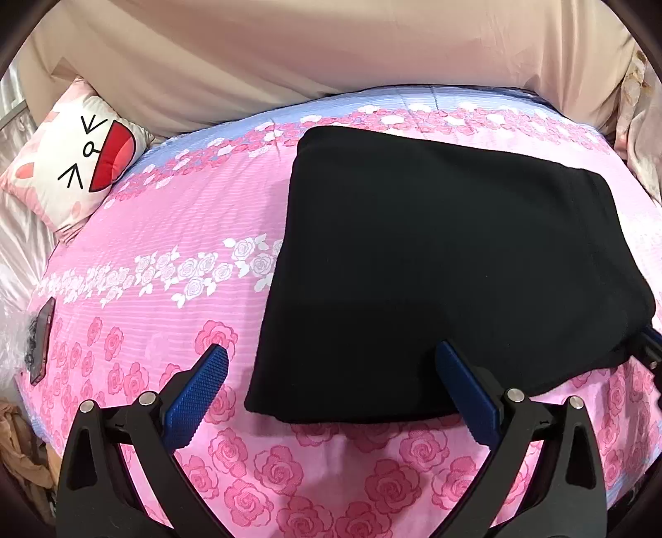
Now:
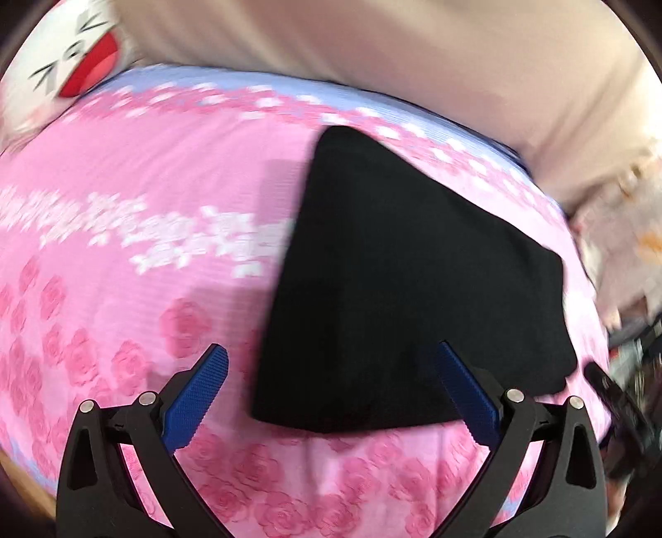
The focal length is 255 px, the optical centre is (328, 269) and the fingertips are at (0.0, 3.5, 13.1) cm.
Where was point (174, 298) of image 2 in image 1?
[205, 321]
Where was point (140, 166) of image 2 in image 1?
[172, 224]
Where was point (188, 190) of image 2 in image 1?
[212, 231]
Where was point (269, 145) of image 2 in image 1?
[276, 172]
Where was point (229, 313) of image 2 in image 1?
[252, 324]
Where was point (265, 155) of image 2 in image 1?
[273, 181]
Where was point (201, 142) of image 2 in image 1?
[218, 188]
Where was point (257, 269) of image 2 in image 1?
[269, 279]
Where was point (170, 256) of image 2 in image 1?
[201, 287]
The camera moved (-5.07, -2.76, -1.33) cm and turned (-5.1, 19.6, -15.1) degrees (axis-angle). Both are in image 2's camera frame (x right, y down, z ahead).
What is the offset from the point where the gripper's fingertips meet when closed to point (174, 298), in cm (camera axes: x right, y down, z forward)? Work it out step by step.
Same point in image 1: (205, 321)
Lens distortion: large, but it has little effect on this depth
Corrected for the turn = (205, 321) rotated by (5.1, -19.6, 15.1) degrees = (63, 253)
Shift in x = 63 - 174 = -111 px
Pixels from centre = 63 - 328 = -265 px
Depth = (focal length × move right - pixels from centre × move ahead) / shift = (255 × (-5.07) - (-265) × (-1.33)) / (-111) = (-1292.85 - 352.45) / (-111) = -1645.3 / (-111) = 14.8 cm
Right of the camera ≈ -10.3 cm
Down from the camera ≈ 2.0 cm
From the fingertips = (right, down, depth) - fingertips = (-10.3, 2.0, 14.8) - (0.0, 3.5, 13.1) = (-10.3, -1.5, 1.7) cm
If I closed now, would that point be between the fingertips? no
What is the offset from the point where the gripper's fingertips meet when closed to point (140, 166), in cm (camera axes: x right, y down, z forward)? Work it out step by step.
Same point in image 1: (172, 224)
Lens distortion: too large to triangulate
Estimated depth ≈ 20.2 cm
Right of the camera ≈ -20.2 cm
Down from the camera ≈ -11.1 cm
From the fingertips = (right, down, depth) - fingertips = (-20.2, -11.1, 20.2) - (0.0, 3.5, 13.1) = (-20.2, -14.6, 7.1) cm
If I closed now, would that point be between the fingertips? no
